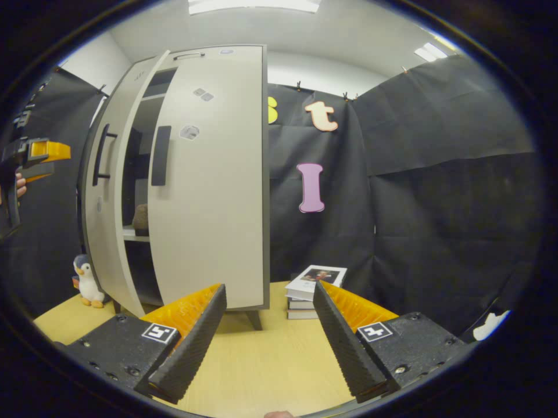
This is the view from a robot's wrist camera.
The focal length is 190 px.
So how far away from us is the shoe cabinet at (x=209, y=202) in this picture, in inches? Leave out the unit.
14.4

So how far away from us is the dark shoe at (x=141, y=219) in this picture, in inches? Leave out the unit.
13.2

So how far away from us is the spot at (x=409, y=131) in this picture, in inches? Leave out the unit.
29.8

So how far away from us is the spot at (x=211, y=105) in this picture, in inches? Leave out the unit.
14.0

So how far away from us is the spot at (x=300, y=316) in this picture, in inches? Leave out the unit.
19.2

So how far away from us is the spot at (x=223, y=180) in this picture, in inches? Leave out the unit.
14.8

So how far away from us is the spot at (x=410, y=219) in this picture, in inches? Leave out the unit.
33.7

